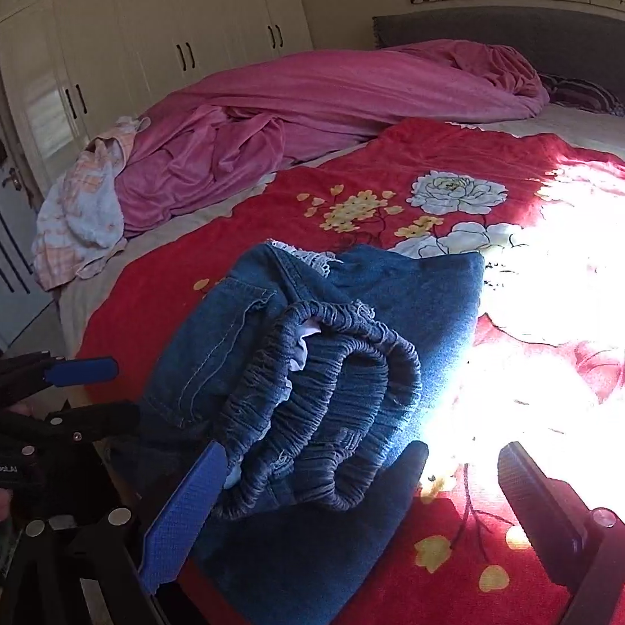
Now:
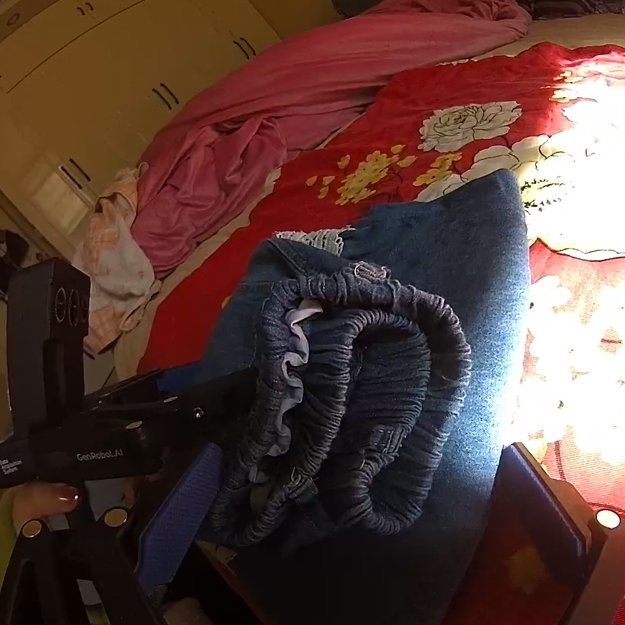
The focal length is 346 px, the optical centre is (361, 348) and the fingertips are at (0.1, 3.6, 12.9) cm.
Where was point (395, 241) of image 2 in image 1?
[373, 283]
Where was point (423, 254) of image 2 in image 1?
[394, 302]
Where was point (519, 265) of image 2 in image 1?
[467, 331]
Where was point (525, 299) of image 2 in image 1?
[464, 357]
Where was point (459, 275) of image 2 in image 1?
[419, 327]
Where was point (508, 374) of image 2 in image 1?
[440, 408]
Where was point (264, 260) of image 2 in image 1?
[254, 261]
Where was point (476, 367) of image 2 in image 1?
[416, 394]
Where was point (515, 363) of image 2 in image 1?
[446, 401]
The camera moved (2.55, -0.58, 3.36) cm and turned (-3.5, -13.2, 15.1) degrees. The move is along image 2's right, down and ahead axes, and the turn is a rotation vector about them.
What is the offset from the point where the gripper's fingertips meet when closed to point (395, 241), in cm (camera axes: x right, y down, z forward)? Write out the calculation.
In image 1: (373, 283)
Lens distortion: small
With the camera's turn undone = (373, 283) rotated by (3.5, 13.2, -15.1) degrees = (433, 247)
Disparity in x = 433 − 395 = 38 px
Pixels from centre = 433 − 361 = 72 px
Depth = (focal length × move right − pixels from centre × move ahead) / disparity = (346 × 2.55 − 72 × 3.36) / 38 = (882.3 − 241.92) / 38 = 640.38 / 38 = 16.9 cm
Right of the camera ≈ 1.7 cm
Down from the camera ≈ -5.4 cm
From the fingertips = (right, down, depth) − fingertips = (1.7, -5.4, 16.9) − (0.1, 3.6, 12.9) = (1.6, -9.0, 4.0) cm
If I closed now, would that point be between the fingertips? no
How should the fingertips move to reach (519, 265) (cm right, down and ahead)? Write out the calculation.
In image 1: (467, 331)
Lens distortion: too large to triangulate
Depth ≈ 12.5 cm
Right of the camera ≈ 6.3 cm
Down from the camera ≈ -3.3 cm
From the fingertips = (right, down, depth) − fingertips = (6.3, -3.3, 12.5) − (0.1, 3.6, 12.9) = (6.2, -6.9, -0.4) cm
If I closed now, would that point be between the fingertips? no
